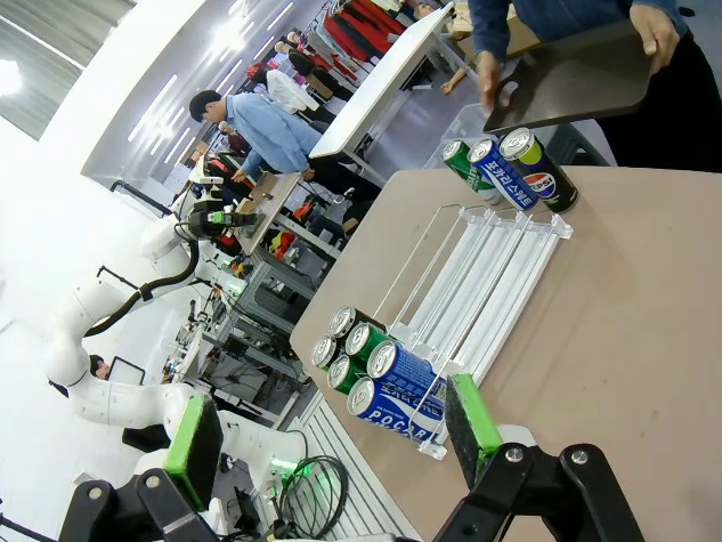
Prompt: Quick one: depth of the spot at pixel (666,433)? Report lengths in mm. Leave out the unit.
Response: 306

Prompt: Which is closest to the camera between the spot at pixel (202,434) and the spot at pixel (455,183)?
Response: spot at pixel (202,434)

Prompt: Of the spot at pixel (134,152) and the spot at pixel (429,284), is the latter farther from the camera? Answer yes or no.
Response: No.

